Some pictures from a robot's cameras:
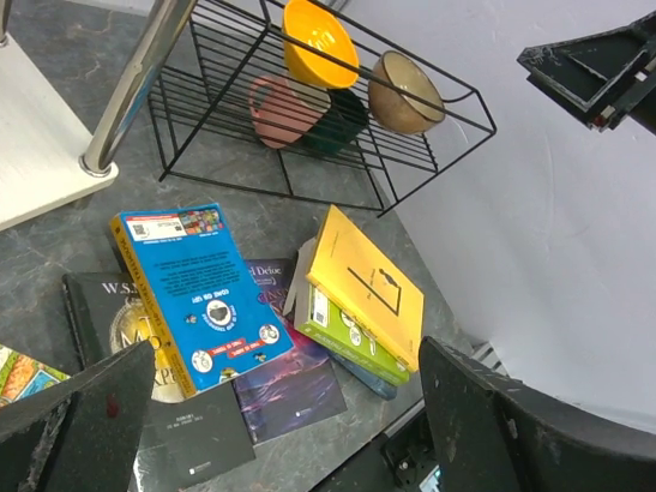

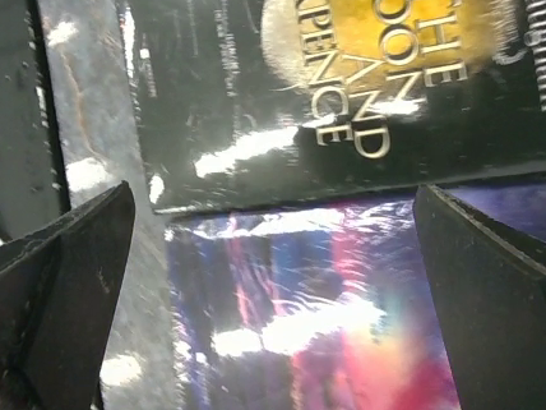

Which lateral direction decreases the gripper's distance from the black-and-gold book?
right
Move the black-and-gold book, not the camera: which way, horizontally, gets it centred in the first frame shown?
right
